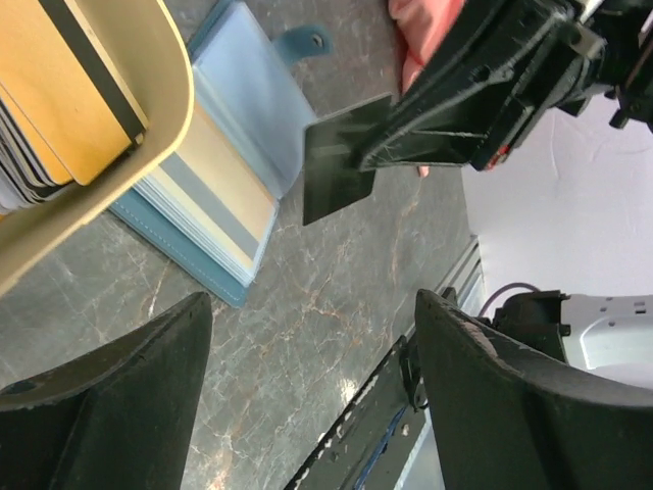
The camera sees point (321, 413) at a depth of 32.7 cm.
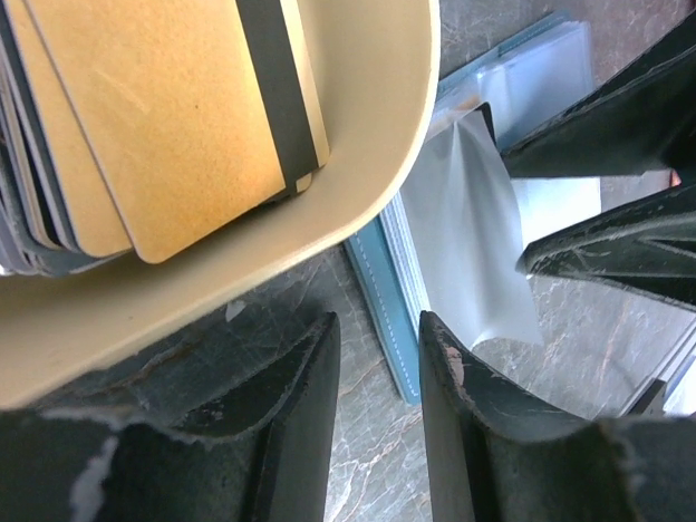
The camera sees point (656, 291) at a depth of 15.7 cm.
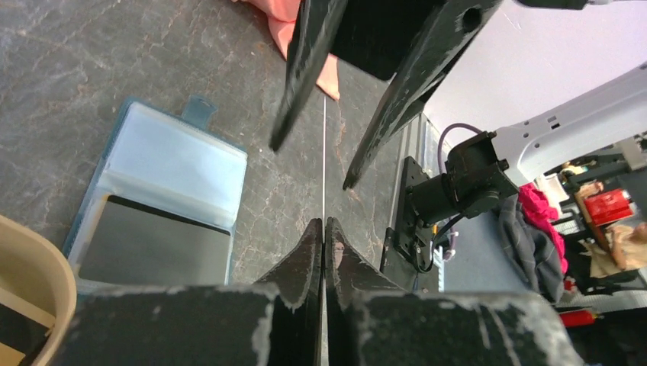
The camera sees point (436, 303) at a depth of 3.3 cm.
